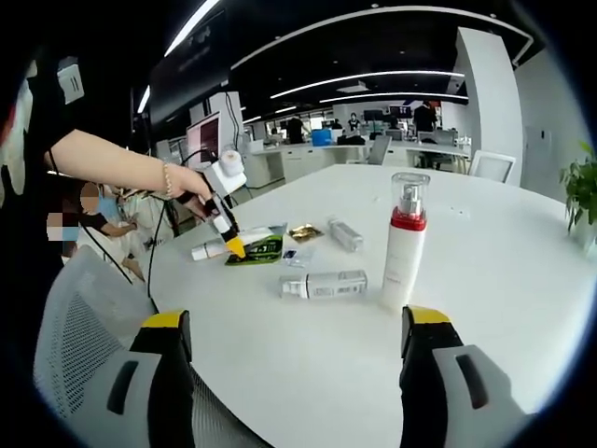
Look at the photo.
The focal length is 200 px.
the red collar at x=408, y=222 camera depth: 7 inches.
which farther the tube at x=208, y=249 or the spot at x=339, y=188: The spot at x=339, y=188.
the spot at x=178, y=105 observed depth: 23 inches.
closer to camera (the spot at x=420, y=222 vs the small white bottle at x=345, y=232): The spot at x=420, y=222.
